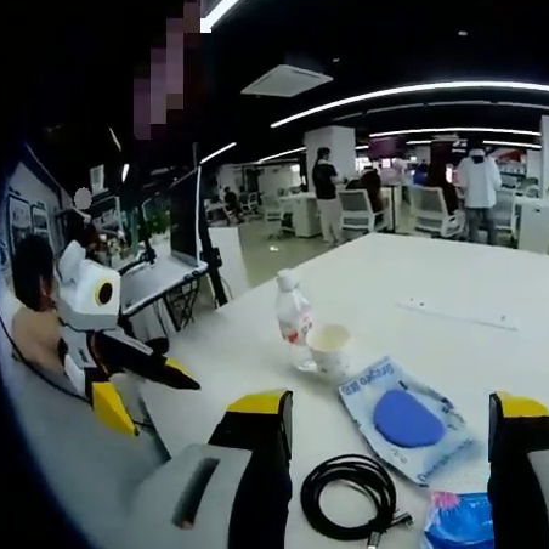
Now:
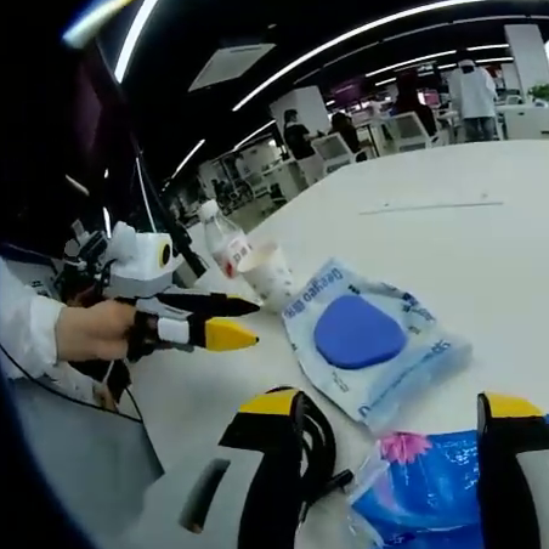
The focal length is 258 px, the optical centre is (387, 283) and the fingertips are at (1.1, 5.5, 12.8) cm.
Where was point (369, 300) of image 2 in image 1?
[416, 397]
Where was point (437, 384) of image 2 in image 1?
[469, 466]
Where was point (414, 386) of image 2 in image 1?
[454, 466]
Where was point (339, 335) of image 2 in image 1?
[395, 420]
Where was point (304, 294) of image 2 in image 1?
[360, 378]
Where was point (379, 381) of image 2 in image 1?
[428, 459]
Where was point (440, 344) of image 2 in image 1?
[469, 440]
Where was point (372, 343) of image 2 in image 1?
[420, 431]
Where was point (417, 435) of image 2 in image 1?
[454, 494]
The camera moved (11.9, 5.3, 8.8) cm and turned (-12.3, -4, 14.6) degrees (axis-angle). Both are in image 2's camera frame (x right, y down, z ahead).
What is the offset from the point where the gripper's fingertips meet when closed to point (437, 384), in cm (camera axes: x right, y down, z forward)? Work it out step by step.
In image 1: (469, 466)
Lens distortion: too large to triangulate
Depth by eye ≈ 18.9 cm
Right of the camera ≈ 3.9 cm
Down from the camera ≈ 8.0 cm
From the fingertips = (right, down, depth) - fingertips = (3.9, 8.0, 18.9) - (1.1, 5.5, 12.8) = (2.8, 2.5, 6.1) cm
If I closed now, would that point be between the fingertips? no
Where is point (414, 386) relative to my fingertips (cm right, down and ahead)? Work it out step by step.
In image 1: (454, 466)
Lens distortion: too large to triangulate
Depth by eye ≈ 18.0 cm
Right of the camera ≈ 2.0 cm
Down from the camera ≈ 7.7 cm
From the fingertips = (right, down, depth) - fingertips = (2.0, 7.7, 18.0) - (1.1, 5.5, 12.8) = (0.9, 2.2, 5.2) cm
If I closed now, would that point be between the fingertips? no
